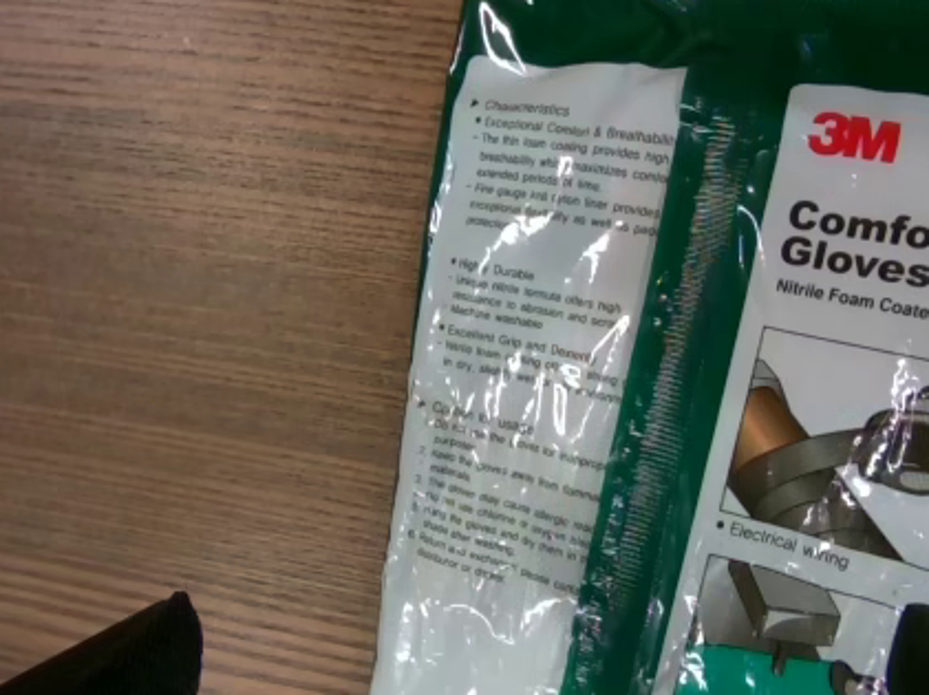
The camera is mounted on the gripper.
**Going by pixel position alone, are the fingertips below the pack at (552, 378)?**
Yes.

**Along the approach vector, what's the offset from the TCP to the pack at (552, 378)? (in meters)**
0.071 m.

